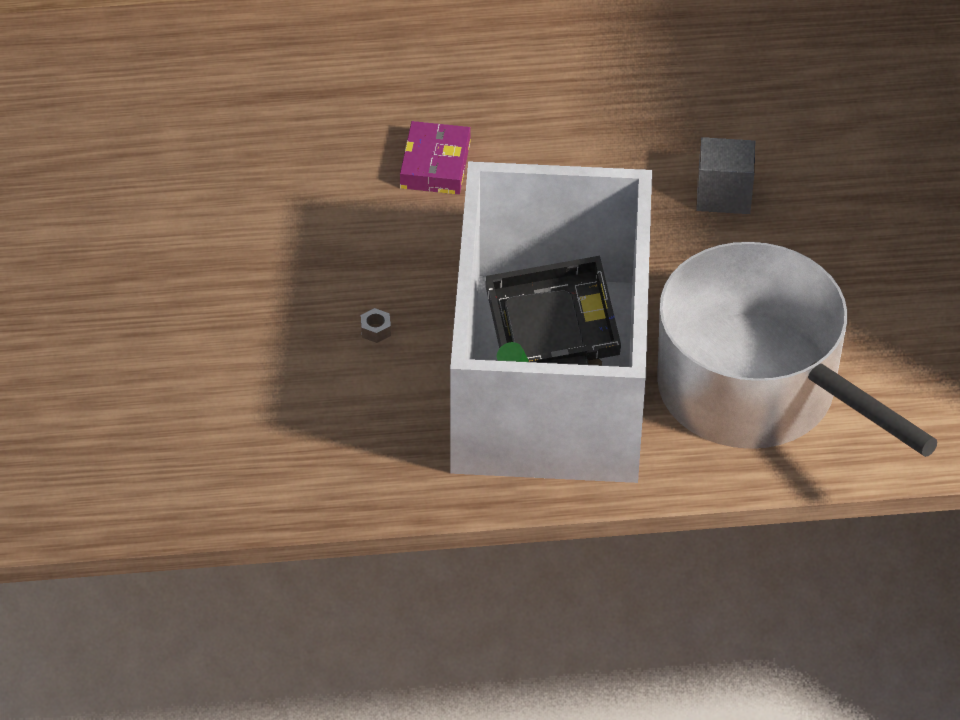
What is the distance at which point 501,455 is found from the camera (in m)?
3.31

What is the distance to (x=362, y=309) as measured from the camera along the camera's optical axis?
3496mm

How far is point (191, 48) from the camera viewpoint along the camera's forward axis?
3774 mm

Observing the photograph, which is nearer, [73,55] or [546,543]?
[73,55]

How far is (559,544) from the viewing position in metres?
4.12

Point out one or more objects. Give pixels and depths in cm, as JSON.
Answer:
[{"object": "pot", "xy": [759, 349], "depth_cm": 345.5}, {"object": "nut", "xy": [375, 331], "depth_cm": 345.1}]

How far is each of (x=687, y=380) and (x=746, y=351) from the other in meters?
0.15

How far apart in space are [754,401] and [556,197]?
1.068ft

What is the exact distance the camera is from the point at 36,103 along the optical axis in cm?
370.9

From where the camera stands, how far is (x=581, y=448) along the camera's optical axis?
329.7 centimetres

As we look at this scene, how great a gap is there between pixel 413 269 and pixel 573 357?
27.1cm

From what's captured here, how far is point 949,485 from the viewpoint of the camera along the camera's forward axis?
3.33 m

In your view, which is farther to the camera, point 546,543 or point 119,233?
point 546,543

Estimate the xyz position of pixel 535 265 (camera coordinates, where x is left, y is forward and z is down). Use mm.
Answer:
(-62, 3509, -106)

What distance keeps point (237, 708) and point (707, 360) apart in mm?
867

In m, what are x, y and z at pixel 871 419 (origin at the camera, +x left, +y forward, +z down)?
(-0.405, 3.237, 0.061)

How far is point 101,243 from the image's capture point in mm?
3560

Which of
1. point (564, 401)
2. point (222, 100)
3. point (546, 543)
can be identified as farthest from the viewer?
point (546, 543)
